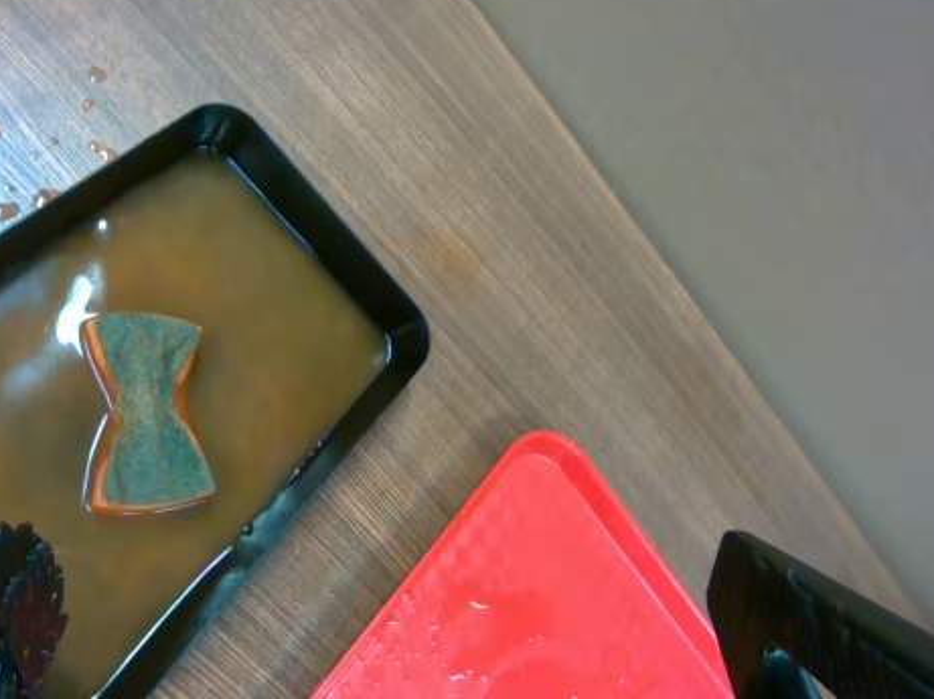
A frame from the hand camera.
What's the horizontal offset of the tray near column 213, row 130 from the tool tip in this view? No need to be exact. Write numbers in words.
Ten centimetres to the left.
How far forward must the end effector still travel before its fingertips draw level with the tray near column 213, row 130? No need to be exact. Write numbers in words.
Thirty-one centimetres.
